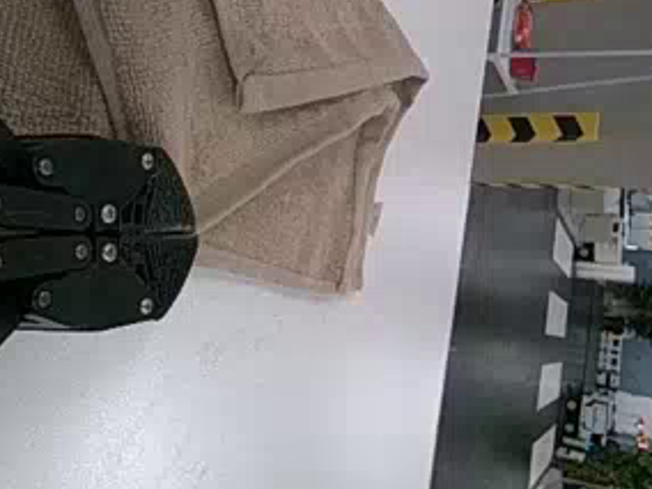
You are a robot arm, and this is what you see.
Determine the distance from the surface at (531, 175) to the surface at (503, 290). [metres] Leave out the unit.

1.828

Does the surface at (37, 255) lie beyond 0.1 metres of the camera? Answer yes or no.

yes

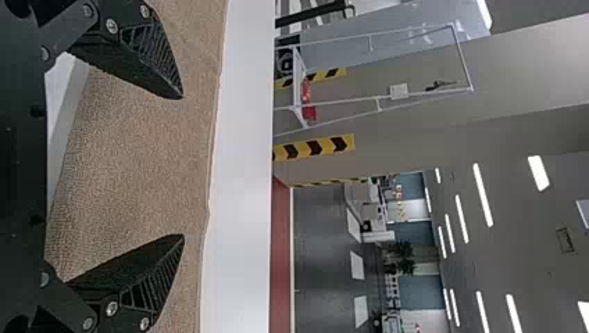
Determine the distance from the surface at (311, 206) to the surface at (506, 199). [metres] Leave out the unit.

3.119

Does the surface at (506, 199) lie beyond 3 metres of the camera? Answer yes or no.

yes

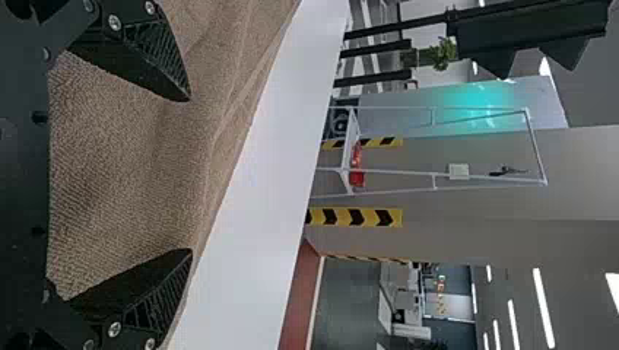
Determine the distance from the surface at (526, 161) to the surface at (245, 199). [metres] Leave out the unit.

2.193

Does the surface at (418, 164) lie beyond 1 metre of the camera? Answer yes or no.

yes

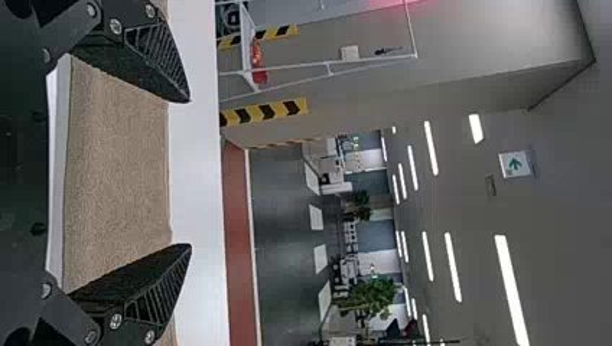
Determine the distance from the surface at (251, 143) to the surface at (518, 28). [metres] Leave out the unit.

2.259

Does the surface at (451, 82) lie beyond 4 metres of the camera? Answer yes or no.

no

